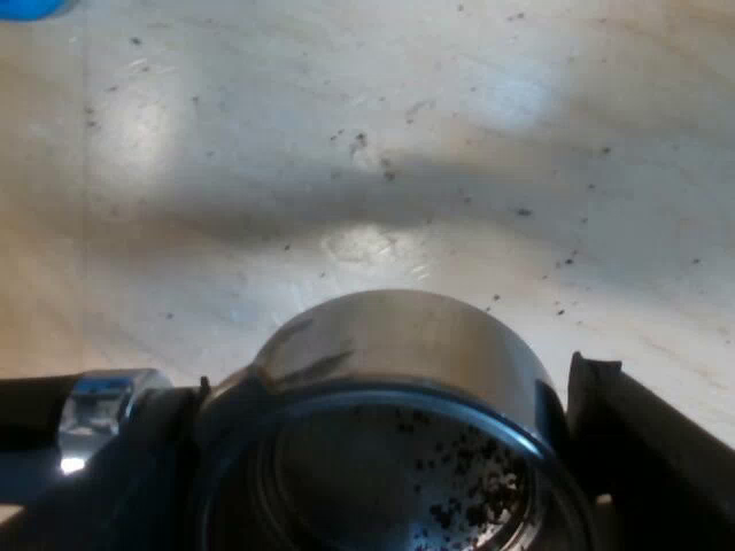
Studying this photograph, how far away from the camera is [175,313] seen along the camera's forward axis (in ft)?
0.824

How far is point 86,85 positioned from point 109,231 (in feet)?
0.161

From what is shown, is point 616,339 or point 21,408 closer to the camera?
point 21,408

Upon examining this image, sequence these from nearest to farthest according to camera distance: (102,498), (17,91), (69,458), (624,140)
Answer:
1. (102,498)
2. (69,458)
3. (624,140)
4. (17,91)

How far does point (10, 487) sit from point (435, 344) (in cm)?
8.6

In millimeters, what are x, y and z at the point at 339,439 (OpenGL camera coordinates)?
(-7, -28, -128)

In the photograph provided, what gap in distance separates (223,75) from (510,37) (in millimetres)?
87

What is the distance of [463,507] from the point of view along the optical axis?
129 millimetres

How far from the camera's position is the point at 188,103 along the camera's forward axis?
0.729ft

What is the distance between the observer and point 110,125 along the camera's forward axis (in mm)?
233

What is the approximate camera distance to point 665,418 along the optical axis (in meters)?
0.092

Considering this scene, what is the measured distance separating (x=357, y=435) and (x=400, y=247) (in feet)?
0.328

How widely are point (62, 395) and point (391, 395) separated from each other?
0.240 feet

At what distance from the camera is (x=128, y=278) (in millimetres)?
252

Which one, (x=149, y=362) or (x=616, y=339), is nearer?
(x=616, y=339)

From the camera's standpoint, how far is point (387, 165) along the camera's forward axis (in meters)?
0.211

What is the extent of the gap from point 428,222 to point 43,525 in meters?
0.157

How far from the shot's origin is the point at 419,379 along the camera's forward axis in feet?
0.315

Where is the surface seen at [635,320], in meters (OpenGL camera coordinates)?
(0.075, -0.010, -0.206)

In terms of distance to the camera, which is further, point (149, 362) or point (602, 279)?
point (149, 362)

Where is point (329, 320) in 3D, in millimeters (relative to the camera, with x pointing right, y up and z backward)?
(-8, -5, -116)

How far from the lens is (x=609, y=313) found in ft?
0.682

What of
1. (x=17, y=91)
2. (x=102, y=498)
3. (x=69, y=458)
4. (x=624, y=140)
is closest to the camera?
(x=102, y=498)
